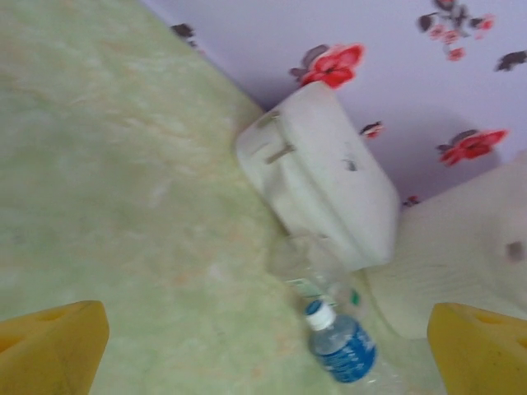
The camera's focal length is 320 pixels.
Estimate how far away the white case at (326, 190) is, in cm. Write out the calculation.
Physical size ~ 23.7 cm
Edges: (274, 108), (374, 265)
Size in pixels = sqrt((374 - 274)**2 + (265 - 108)**2) = 186 px
Depth = focal length * physical size / size in pixels = 320 * 23.7 / 186 = 40.8 cm
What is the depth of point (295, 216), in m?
0.40
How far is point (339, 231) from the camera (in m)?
0.41
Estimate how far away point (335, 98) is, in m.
0.54
